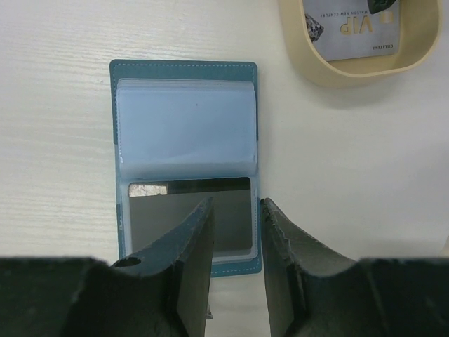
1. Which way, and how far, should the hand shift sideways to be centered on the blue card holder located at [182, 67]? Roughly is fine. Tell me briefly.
Looks like 4 cm to the left.
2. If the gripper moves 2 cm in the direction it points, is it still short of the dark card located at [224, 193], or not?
Yes.
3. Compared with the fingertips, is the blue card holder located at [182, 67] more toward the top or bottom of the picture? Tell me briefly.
The blue card holder located at [182, 67] is nearer the top of the picture than the fingertips.
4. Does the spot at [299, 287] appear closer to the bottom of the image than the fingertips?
Yes.
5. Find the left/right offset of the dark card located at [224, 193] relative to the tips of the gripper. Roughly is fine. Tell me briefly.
Maybe 1 cm to the left.
